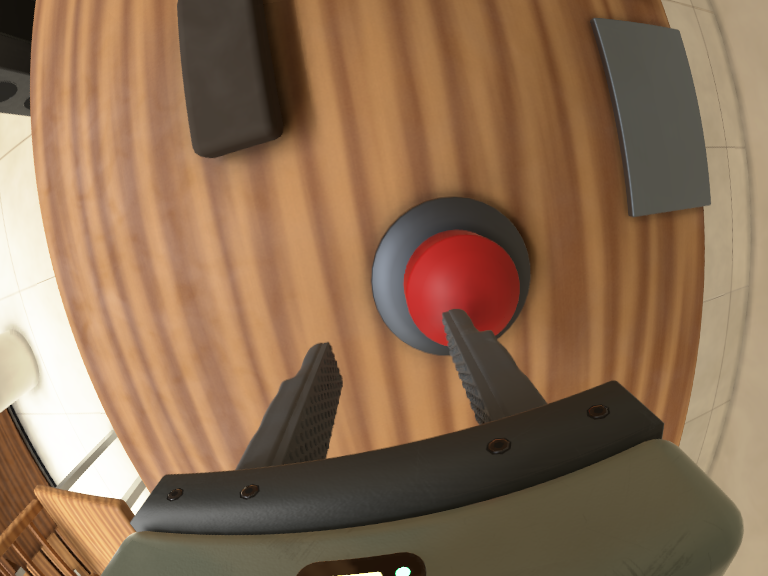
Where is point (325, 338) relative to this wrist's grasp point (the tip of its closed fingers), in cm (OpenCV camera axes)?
(-4.6, 0.6, 8.3)

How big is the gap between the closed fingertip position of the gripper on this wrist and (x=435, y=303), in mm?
36

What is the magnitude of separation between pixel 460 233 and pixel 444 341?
0.207ft

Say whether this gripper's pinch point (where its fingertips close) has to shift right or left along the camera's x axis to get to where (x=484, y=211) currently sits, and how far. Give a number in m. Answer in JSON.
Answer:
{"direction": "right", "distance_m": 0.061}

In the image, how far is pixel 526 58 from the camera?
21.7 cm

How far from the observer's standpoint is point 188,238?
0.812 ft

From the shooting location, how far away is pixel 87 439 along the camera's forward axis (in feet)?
4.104

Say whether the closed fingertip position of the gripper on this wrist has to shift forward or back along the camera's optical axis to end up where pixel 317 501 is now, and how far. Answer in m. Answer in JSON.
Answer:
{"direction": "back", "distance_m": 0.124}

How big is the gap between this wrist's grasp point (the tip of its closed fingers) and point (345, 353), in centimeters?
9.3

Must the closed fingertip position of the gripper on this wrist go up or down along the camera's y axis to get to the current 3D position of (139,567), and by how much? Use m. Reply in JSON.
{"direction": "down", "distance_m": 0.021}

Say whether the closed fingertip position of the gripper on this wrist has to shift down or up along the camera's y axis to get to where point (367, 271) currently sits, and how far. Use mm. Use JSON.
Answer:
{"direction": "up", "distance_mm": 42}

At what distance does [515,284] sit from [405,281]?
0.213 ft

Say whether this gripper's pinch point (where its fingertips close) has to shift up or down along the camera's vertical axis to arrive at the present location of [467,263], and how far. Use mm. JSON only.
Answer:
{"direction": "up", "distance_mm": 43}

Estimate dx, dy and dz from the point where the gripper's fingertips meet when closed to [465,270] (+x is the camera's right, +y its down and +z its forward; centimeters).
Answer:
(3.9, -3.9, 1.0)

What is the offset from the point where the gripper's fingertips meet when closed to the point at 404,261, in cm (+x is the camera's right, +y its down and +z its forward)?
(1.0, -4.7, 5.1)

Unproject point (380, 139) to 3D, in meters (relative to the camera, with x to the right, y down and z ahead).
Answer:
(-0.002, -0.098, 0.233)

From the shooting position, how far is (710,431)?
1.271 metres

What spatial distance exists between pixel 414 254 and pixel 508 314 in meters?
0.067

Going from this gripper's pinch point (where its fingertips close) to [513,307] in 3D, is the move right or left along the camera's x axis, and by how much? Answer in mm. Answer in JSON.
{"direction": "right", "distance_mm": 73}

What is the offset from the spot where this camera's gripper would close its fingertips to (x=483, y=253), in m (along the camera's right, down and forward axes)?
(0.051, -0.049, 0.015)
